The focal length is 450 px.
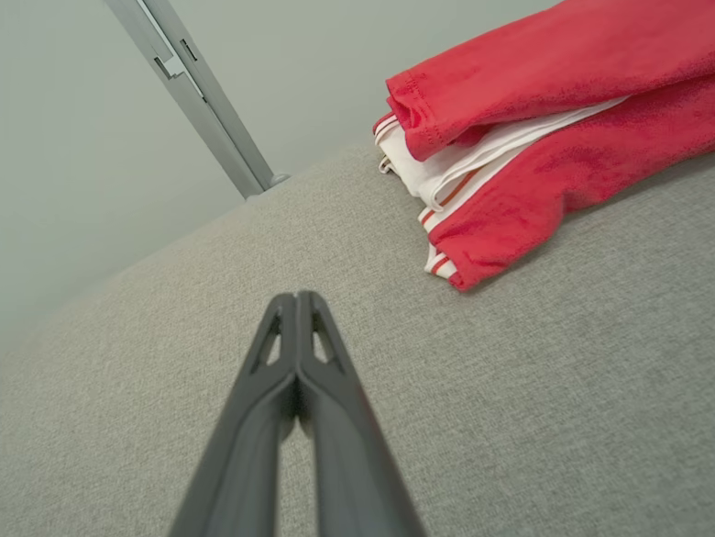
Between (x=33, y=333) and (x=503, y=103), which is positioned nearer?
(x=503, y=103)

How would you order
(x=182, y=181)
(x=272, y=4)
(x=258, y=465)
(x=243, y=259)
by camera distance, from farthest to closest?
(x=182, y=181) → (x=272, y=4) → (x=243, y=259) → (x=258, y=465)

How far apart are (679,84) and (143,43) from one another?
0.634 meters

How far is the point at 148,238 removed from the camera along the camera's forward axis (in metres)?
0.761

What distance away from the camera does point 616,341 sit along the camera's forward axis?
19.9cm

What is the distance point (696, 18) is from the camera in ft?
0.803

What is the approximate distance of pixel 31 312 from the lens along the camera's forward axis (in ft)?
2.543

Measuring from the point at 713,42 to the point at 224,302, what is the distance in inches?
11.84

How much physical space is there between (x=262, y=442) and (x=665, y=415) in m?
0.165

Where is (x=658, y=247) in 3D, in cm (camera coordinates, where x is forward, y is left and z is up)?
(22.1, -13.2, 0.9)

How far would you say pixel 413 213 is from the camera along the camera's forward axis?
304 mm

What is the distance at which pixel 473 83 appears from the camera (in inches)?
11.08

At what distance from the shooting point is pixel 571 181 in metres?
0.239

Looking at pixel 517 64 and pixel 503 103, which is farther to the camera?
pixel 517 64

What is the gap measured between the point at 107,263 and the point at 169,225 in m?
0.141

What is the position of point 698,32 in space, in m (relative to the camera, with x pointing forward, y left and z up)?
(0.237, -0.162, 0.113)

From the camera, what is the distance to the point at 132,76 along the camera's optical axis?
2.041 feet

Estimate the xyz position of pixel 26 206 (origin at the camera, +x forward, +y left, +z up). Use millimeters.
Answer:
(675, 551, 104)

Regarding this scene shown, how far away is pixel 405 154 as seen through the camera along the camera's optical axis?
31.8cm

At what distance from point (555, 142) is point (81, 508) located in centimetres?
32.2

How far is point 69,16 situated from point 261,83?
0.286 meters

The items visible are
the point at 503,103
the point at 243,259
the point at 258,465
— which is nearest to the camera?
the point at 258,465

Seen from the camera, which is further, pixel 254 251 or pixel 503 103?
pixel 254 251
